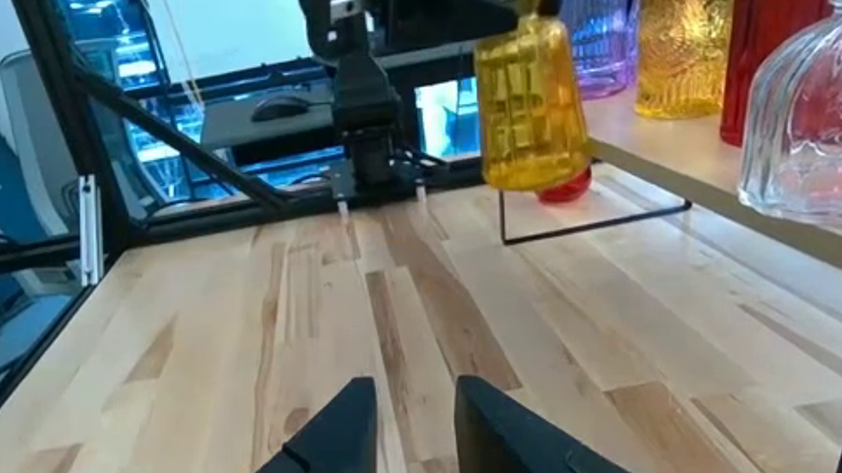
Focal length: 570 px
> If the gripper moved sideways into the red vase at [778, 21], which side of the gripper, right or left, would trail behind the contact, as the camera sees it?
Left
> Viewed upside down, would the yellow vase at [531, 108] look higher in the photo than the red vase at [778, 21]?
Yes
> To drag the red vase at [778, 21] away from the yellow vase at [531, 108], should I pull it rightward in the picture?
Yes
